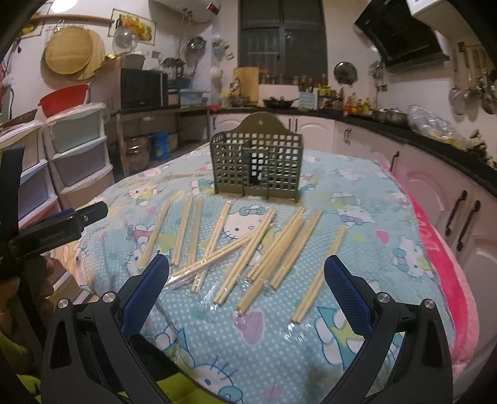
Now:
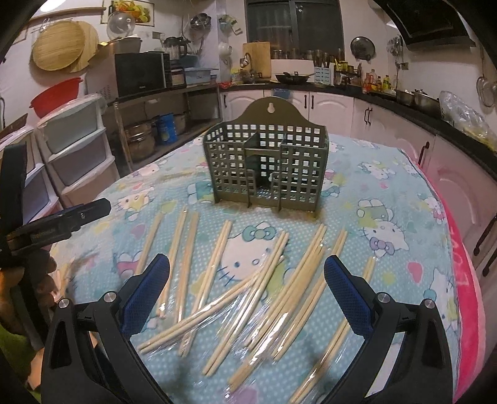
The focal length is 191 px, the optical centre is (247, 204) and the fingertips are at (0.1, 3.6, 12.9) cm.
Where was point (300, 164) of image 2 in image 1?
[283, 159]
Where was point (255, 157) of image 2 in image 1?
[248, 154]
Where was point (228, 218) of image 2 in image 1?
[227, 202]
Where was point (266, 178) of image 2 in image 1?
[256, 177]
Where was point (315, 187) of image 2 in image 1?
[295, 177]
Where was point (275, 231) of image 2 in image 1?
[265, 209]
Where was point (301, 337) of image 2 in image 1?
[293, 273]
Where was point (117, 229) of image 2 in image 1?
[130, 210]
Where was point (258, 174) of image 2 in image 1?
[250, 171]
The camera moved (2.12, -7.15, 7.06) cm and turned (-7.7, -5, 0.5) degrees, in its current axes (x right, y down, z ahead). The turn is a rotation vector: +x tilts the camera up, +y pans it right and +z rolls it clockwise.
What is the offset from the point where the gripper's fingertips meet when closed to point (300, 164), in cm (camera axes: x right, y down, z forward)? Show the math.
Same point in image 1: (283, 159)
Lens distortion: small
Corrected for the turn = (283, 159) rotated by (7.7, 5, -0.5) degrees = (302, 129)
Shift in y = 129 − 164 = -35 px
Pixels from centre = 129 − 204 = -75 px
Depth = (focal length × move down − pixels from centre × move ahead) / shift = (191 × (-7.15) − (-75) × 7.06) / (-35) = (-1365.65 − (-529.5)) / (-35) = -836.15 / (-35) = 23.9 cm
Right of the camera ≈ 7.0 cm
Down from the camera ≈ -5.2 cm
From the fingertips = (right, down, depth) − fingertips = (7.0, -5.2, 23.9) − (0.1, 3.6, 12.9) = (6.9, -8.8, 11.0) cm
Between the fingers? no
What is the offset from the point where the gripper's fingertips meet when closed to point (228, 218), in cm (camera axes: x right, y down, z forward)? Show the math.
Same point in image 1: (227, 202)
Lens distortion: small
Corrected for the turn = (227, 202) rotated by (7.7, 5, -0.5) degrees = (244, 176)
Shift in y = 176 − 218 = -42 px
Pixels from centre = 176 − 204 = -28 px
Depth = (focal length × move down − pixels from centre × move ahead) / shift = (191 × (-7.15) − (-28) × 7.06) / (-42) = (-1365.65 − (-197.68)) / (-42) = -1167.97 / (-42) = 27.8 cm
Right of the camera = (x − centre x) × depth / focal length = (228 − 247) × 27.8 / 191 = -2.8 cm
Down from the camera = (y − centre y) × depth / focal length = (218 − 204) × 27.8 / 191 = 2.0 cm
From the fingertips = (right, down, depth) − fingertips = (-2.8, 2.0, 27.8) − (0.1, 3.6, 12.9) = (-2.9, -1.6, 14.9) cm
Between the fingers? no
